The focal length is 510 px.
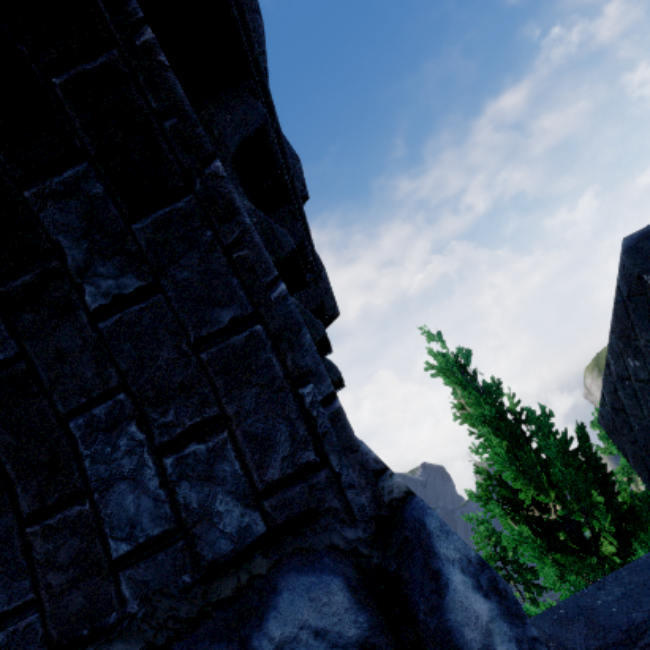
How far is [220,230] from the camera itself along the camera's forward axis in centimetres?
113

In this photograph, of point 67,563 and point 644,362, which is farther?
point 644,362

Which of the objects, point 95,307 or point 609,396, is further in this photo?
point 609,396

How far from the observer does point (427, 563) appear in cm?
107

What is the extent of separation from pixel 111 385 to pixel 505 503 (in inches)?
320

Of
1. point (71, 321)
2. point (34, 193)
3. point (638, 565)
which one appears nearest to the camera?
point (34, 193)

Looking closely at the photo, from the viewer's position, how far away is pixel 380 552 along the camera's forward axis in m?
1.07

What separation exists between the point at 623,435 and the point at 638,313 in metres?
0.91

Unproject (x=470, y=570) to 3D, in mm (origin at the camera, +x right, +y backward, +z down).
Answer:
(281, -1094, 480)

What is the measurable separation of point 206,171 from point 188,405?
537 millimetres

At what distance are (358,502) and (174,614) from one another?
433mm

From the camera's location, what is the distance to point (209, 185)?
1.12 metres

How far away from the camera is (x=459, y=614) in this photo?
40.8 inches

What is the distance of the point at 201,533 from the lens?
110 cm

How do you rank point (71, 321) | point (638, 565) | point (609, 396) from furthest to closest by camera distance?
point (609, 396) → point (638, 565) → point (71, 321)

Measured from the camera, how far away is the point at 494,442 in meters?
7.62

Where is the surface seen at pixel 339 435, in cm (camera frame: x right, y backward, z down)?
(2, -113, 23)

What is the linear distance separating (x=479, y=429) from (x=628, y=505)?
2.41 meters

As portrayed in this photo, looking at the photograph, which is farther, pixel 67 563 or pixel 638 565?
pixel 638 565

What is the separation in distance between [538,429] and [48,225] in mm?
7761

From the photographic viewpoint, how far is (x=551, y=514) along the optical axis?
7.76m

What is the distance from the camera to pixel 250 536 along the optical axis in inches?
43.1

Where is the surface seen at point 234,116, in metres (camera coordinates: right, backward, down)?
(-0.37, -1.94, -0.85)
